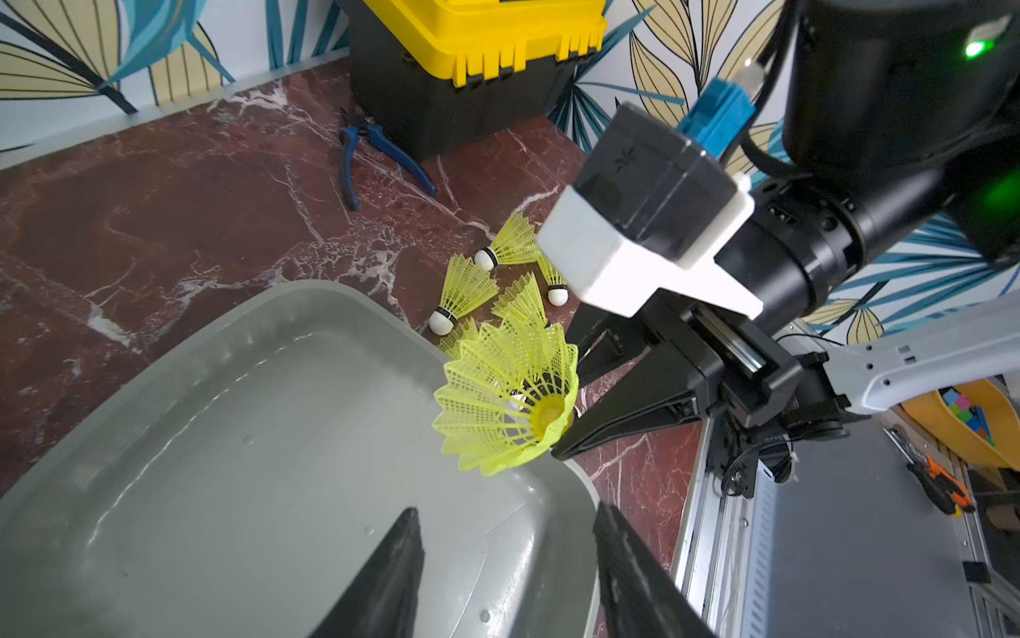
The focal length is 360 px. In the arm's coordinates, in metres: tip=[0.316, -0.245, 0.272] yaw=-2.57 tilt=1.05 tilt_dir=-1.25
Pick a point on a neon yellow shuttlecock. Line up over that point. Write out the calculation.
Neon yellow shuttlecock: pixel (508, 395)
Spot straight below the gripper: (389, 533)
Error right in the image ~ 0.020 m
Error up in the image ~ 0.049 m
Image right, in the arm's axes = (cos(yaw), sin(yaw)) = (cos(-2.57), sin(-2.57)) = (-0.841, -0.541)
Image up, in the arm's axes = (-sin(yaw), cos(yaw)) = (0.541, -0.841)
Move = error right * image right + error up * image up = 0.020 * (-0.841, -0.541) + 0.049 * (0.541, -0.841) = (0.010, -0.052) m
Target = tip + move = (0.316, -0.245) + (0.010, -0.052) = (0.326, -0.297) m
Distance to move = sqrt(0.010**2 + (-0.052)**2) = 0.053 m
Already lined up (within 0.02 m)? 0.053 >= 0.02, so no
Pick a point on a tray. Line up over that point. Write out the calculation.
Tray: pixel (203, 514)
Spot straight below the gripper: (389, 533)
Error right in the image ~ -0.132 m
Error up in the image ~ 0.010 m
Image right, in the arm's axes = (cos(yaw), sin(yaw)) = (cos(-2.57), sin(-2.57)) = (-0.841, -0.541)
Image up, in the arm's axes = (-sin(yaw), cos(yaw)) = (0.541, -0.841)
Move = error right * image right + error up * image up = -0.132 * (-0.841, -0.541) + 0.010 * (0.541, -0.841) = (0.116, 0.063) m
Target = tip + move = (0.316, -0.245) + (0.116, 0.063) = (0.432, -0.182) m
Distance to move = sqrt(0.116**2 + 0.063**2) = 0.132 m
Already lined up (within 0.02 m)? 0.132 >= 0.02, so no
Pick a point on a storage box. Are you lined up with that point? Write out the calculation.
Storage box: pixel (458, 67)
Spot straight below the gripper: (389, 533)
Error right in the image ~ -0.013 m (as if seen from straight overhead; perspective puts the point's pixel right of the landing spot)
Error up in the image ~ 0.386 m
Image right, in the arm's axes = (cos(yaw), sin(yaw)) = (cos(-2.57), sin(-2.57)) = (-0.841, -0.541)
Image up, in the arm's axes = (-sin(yaw), cos(yaw)) = (0.541, -0.841)
Move = error right * image right + error up * image up = -0.013 * (-0.841, -0.541) + 0.386 * (0.541, -0.841) = (0.220, -0.318) m
Target = tip + move = (0.316, -0.245) + (0.220, -0.318) = (0.536, -0.563) m
Distance to move = sqrt(0.220**2 + (-0.318)**2) = 0.387 m
Lined up (within 0.02 m)? 0.387 >= 0.02, so no
